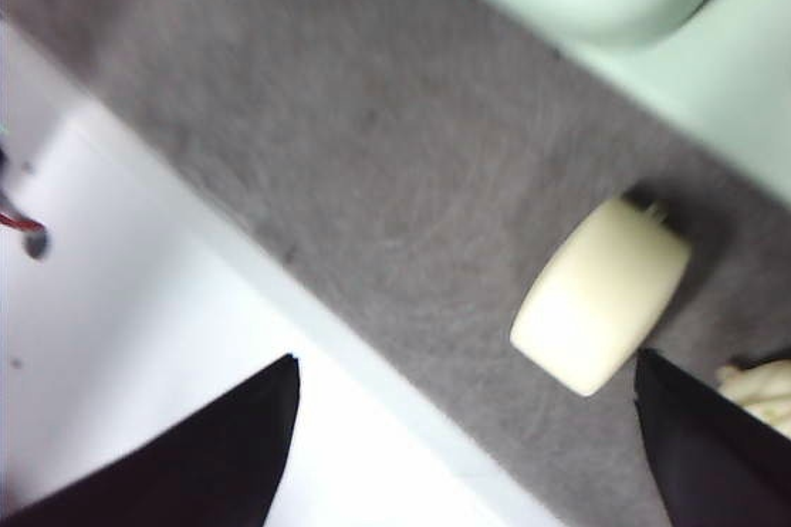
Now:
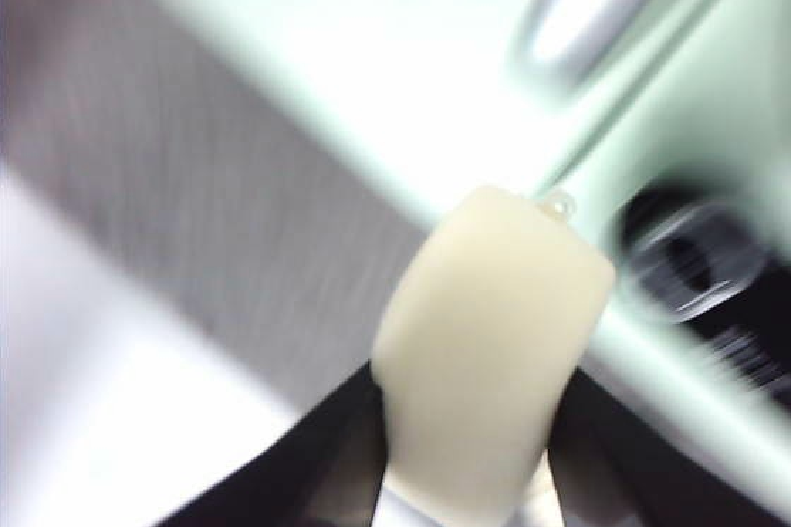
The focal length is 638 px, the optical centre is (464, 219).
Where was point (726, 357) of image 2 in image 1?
out of view
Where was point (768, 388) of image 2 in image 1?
out of view
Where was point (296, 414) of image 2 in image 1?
[380, 364]
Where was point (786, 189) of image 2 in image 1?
out of view
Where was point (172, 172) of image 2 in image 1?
[256, 77]
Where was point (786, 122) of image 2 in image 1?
out of view
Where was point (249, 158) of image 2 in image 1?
[337, 53]
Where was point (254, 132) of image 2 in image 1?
[345, 22]
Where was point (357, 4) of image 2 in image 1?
out of view
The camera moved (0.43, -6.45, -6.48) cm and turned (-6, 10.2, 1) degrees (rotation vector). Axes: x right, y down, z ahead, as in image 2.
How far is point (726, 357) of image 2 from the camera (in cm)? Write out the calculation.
Match in image 1: out of view, so can't triangulate
Depth ≈ 22.7 cm
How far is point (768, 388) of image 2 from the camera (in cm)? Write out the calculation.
Match in image 1: out of view, so can't triangulate
Depth ≈ 22.6 cm
